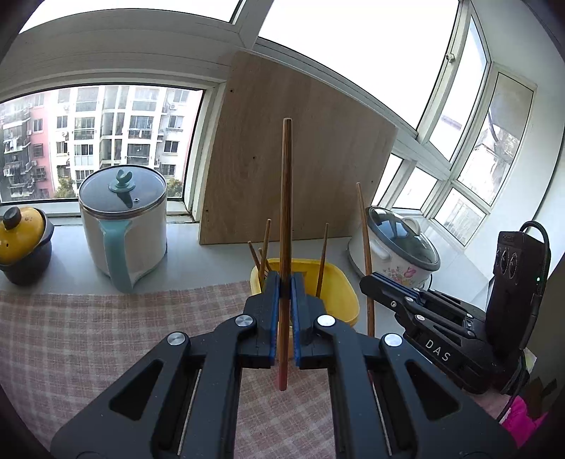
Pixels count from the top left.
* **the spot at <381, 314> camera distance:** 46.8 cm
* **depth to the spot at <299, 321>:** 7.9 cm
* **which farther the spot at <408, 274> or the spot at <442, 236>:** the spot at <442, 236>
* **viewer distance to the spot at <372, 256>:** 49.3 cm
